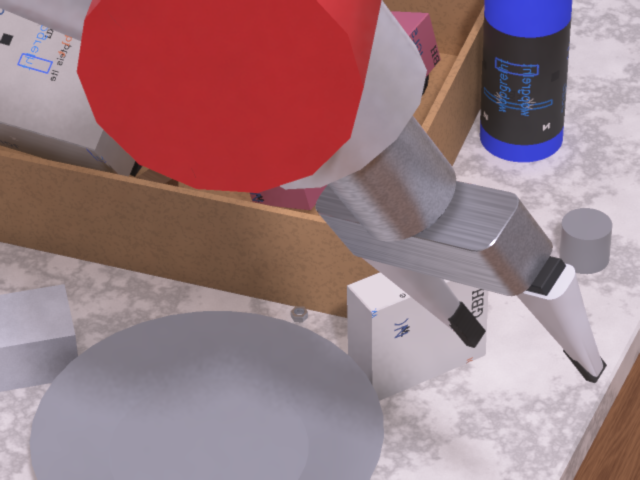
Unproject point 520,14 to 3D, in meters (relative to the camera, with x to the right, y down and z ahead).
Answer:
(0.131, -0.148, 1.382)

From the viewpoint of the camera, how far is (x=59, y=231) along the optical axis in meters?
1.379

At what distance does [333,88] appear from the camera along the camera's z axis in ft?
2.475

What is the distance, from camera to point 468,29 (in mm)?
1536

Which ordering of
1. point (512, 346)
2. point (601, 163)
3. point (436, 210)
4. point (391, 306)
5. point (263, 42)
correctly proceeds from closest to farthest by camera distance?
point (263, 42) < point (436, 210) < point (391, 306) < point (512, 346) < point (601, 163)

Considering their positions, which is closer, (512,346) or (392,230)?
(392,230)

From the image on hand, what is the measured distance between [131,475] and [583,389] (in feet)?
0.918

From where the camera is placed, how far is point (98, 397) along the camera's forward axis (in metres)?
1.273

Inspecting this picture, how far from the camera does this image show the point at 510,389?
4.224 ft

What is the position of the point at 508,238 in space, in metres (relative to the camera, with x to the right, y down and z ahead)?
(0.075, -0.001, 0.845)

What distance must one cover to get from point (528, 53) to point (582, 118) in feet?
0.375

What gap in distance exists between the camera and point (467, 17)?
5.018 feet

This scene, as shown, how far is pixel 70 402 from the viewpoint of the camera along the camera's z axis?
1264mm

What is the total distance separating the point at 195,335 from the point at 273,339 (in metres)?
0.049

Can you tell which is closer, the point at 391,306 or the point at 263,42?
the point at 263,42

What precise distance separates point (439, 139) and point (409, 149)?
56.2 centimetres

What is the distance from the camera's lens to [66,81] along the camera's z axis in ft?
4.373

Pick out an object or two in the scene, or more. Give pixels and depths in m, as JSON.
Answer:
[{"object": "cylinder", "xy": [586, 240], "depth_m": 1.350}]
